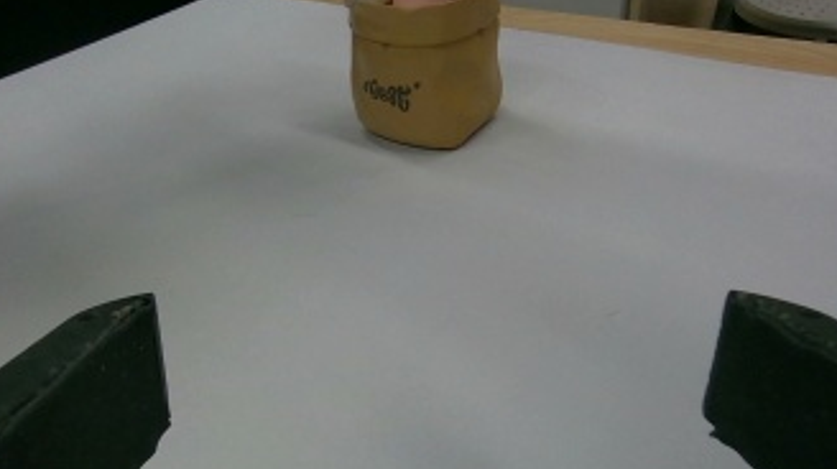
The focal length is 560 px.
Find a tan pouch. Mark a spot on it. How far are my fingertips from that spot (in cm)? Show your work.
Where the fingertips would meet: at (428, 307), depth ~ 11.2 cm
Tan pouch: at (424, 49), depth ~ 26.7 cm
Forward = object depth - fingertip depth = 26.7 - 11.2 = 15.5 cm
Right of the fingertips ~ 1.1 cm
Down from the fingertips ~ -11.5 cm
Distance = sqrt(forward**2 + right**2 + down**2) = sqrt(15.5**2 + 1.1**2 + (-11.5)**2) = 19.3 cm
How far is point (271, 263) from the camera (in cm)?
25.3
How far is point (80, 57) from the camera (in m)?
0.540
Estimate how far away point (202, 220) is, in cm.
28.8
